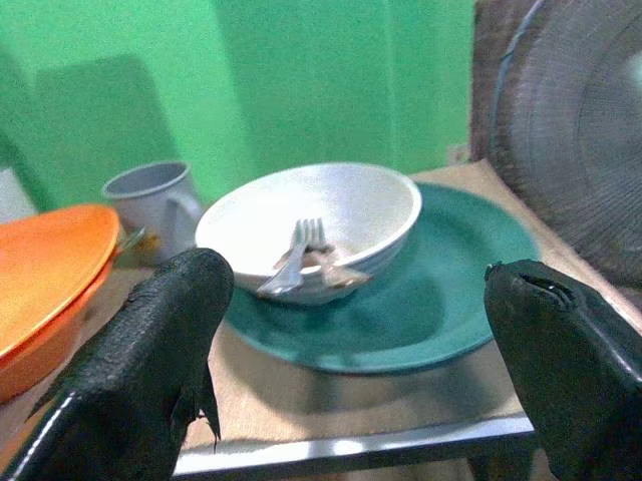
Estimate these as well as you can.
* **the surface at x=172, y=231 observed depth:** 341 mm
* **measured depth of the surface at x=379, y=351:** 228 mm
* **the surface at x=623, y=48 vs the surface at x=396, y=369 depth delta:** 244 mm
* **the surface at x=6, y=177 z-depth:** 416 mm
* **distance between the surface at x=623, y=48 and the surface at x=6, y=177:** 667 mm
